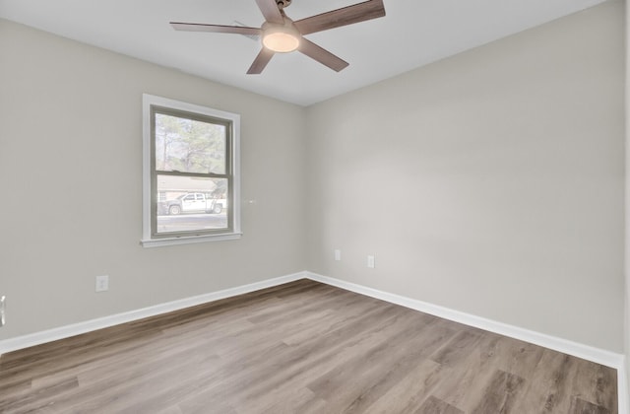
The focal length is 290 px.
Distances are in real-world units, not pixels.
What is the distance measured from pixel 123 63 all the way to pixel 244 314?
8.63ft

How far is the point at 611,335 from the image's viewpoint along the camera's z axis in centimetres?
203

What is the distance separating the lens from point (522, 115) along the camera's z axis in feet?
7.77

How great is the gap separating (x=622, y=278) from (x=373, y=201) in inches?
82.3

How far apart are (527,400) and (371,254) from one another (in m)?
1.95

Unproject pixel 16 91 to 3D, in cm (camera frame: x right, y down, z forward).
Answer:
(-227, -88, 224)

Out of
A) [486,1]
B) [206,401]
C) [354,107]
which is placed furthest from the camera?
[354,107]

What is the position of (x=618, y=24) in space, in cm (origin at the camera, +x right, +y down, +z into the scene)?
(205, -124, 199)

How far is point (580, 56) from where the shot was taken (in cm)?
213

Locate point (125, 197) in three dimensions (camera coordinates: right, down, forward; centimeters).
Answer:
(-177, -9, 274)

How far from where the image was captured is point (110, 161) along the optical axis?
266cm

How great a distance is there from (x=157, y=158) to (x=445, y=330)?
10.4ft

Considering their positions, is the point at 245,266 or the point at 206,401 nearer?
the point at 206,401

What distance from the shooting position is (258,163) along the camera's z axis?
375 cm

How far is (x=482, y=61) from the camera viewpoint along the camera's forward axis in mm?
2582

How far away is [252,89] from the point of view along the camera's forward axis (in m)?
3.58

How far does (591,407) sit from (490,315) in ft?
3.10

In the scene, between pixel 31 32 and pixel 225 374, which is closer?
pixel 225 374

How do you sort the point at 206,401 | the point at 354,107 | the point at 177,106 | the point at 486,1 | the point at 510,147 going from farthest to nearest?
1. the point at 354,107
2. the point at 177,106
3. the point at 510,147
4. the point at 486,1
5. the point at 206,401

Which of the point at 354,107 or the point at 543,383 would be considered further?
the point at 354,107

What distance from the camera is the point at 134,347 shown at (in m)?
2.28

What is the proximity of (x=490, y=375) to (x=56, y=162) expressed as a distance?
360 centimetres

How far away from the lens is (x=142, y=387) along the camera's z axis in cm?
179
